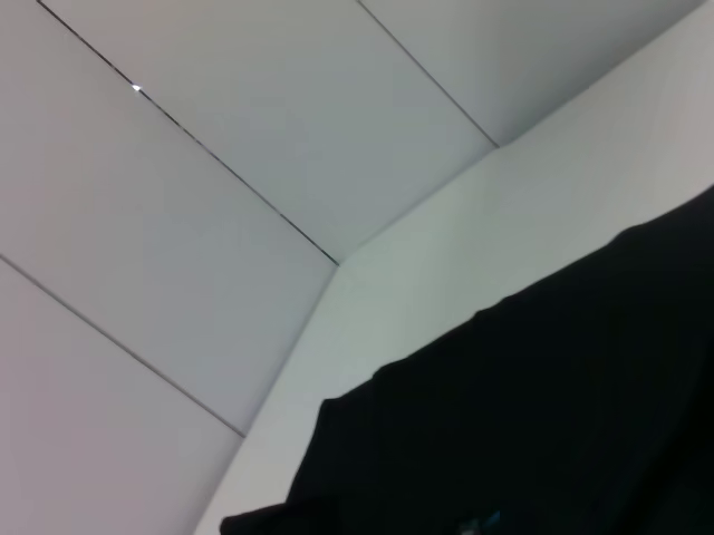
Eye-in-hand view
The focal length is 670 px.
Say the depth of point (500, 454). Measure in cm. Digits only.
50.3
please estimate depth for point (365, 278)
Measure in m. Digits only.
1.094
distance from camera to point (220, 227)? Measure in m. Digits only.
1.145
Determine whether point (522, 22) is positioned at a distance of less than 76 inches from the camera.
yes
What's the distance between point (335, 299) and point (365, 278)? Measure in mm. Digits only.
87
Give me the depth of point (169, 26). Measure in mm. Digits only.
1067
